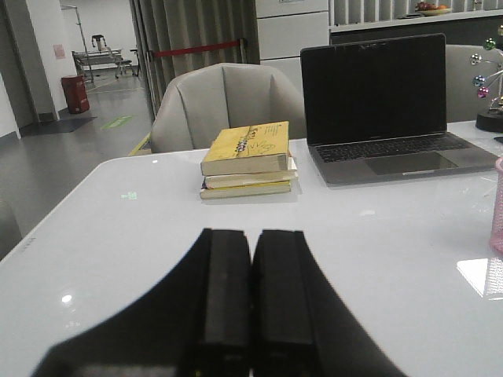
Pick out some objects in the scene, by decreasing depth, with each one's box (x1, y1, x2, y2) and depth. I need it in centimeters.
- beige chair: [150, 63, 306, 152], 115.7 cm
- beige chair: [446, 45, 501, 122], 107.5 cm
- laptop: [300, 34, 497, 184], 82.1 cm
- beige chair: [0, 196, 22, 260], 73.5 cm
- yellow book: [201, 121, 288, 176], 65.7 cm
- yellow book: [200, 181, 291, 199], 63.7 cm

